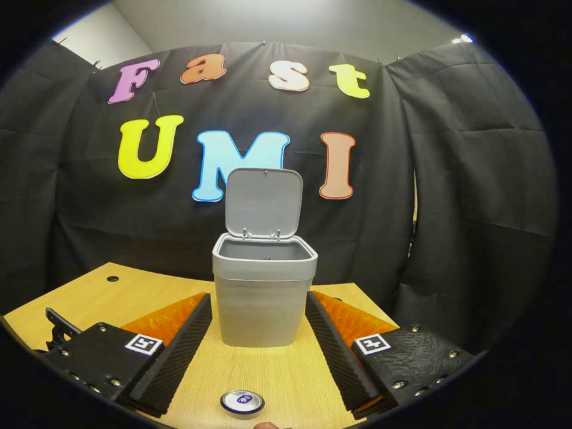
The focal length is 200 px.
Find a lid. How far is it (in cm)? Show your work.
Pixel: (264, 189)
Edges: (225, 201), (300, 205)
Span in the image = sqrt((300 - 225)^2 + (205 - 201)^2) = 75 px
Physical span ≈ 19.1 cm
Distance from the camera = focal length * physical span / span in the image = 200 * 19.1 / 75 = 50.9 cm
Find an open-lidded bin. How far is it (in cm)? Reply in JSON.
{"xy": [247, 268], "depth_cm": 31.8}
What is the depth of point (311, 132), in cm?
70.1
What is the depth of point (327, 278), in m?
0.79
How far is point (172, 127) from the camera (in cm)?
67.7
